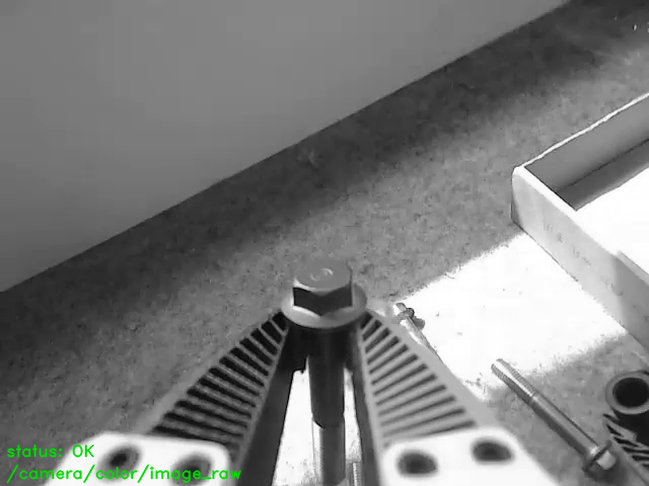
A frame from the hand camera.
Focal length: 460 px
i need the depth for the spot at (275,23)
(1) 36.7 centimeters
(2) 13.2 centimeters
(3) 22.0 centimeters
(1) 36.7 centimeters
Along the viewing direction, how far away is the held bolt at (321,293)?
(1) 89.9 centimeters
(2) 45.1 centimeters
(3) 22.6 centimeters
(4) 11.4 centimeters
(4) 11.4 centimeters
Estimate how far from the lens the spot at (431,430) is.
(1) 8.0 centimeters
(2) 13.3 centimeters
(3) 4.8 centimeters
(1) 8.0 centimeters
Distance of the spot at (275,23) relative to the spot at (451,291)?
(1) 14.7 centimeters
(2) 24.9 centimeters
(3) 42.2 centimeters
(2) 24.9 centimeters
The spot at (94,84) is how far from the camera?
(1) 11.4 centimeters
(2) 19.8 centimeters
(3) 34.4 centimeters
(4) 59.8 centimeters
(3) 34.4 centimeters
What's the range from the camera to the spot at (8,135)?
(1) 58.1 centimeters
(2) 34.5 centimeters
(2) 34.5 centimeters
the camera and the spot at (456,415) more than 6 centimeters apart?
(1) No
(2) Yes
(2) Yes
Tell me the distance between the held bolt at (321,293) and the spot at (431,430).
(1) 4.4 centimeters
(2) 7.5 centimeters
(1) 4.4 centimeters
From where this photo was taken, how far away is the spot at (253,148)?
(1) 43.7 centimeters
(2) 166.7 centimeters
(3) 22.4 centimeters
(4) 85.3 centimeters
(1) 43.7 centimeters
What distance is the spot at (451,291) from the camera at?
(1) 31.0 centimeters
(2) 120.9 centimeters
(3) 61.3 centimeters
(1) 31.0 centimeters
